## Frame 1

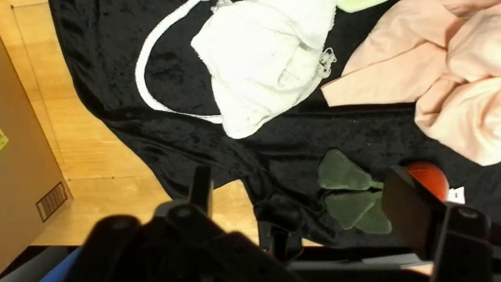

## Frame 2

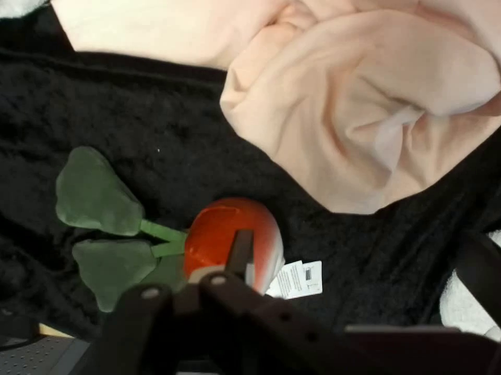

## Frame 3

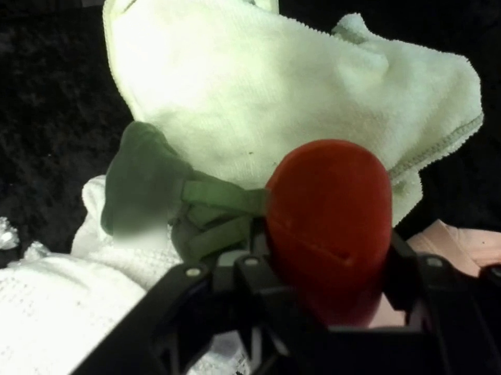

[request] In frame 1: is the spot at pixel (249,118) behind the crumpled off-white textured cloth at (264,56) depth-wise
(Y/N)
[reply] Y
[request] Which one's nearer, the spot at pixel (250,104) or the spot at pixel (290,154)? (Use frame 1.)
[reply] The spot at pixel (250,104)
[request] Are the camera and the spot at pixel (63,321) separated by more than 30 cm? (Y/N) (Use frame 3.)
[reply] N
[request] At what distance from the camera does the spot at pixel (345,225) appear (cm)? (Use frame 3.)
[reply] 14.4 cm
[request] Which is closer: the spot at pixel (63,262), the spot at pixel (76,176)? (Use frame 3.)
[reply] The spot at pixel (63,262)
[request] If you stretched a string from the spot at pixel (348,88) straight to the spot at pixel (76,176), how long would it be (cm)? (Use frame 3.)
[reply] 19.5 cm
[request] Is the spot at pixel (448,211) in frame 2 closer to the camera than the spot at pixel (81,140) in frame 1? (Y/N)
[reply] Y
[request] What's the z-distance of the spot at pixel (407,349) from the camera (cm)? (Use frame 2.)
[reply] 8.6 cm
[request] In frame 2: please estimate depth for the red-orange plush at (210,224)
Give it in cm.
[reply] 27.1 cm
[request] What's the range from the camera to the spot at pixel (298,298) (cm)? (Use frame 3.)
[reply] 9.9 cm
